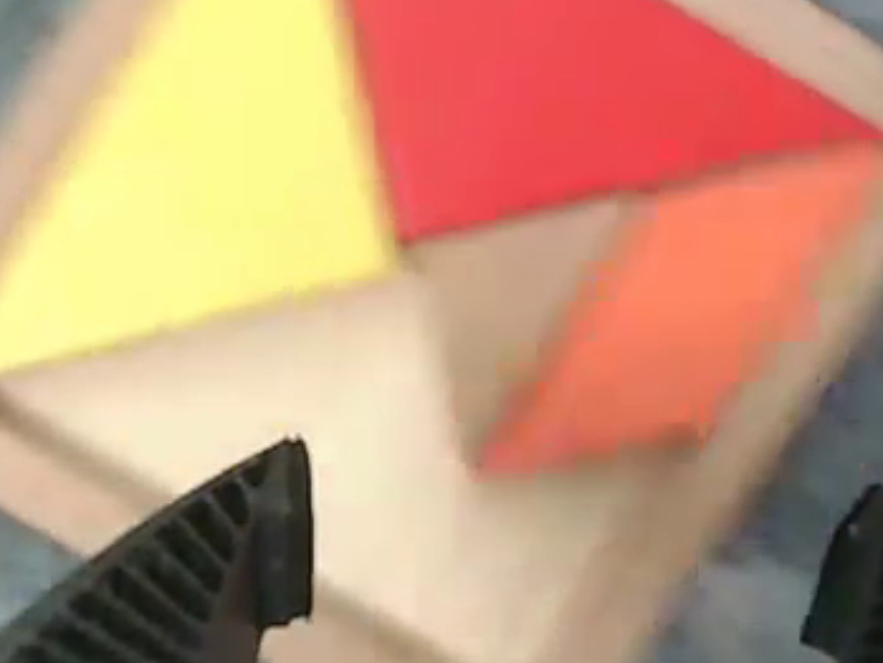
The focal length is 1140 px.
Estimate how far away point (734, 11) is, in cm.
16.1
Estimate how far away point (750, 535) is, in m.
0.174
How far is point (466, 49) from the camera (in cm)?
16.1
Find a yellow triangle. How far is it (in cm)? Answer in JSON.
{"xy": [185, 150], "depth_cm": 16.5}
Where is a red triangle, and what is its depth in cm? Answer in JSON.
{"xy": [540, 26], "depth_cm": 16.1}
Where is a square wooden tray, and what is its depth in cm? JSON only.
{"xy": [89, 79], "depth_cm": 16.7}
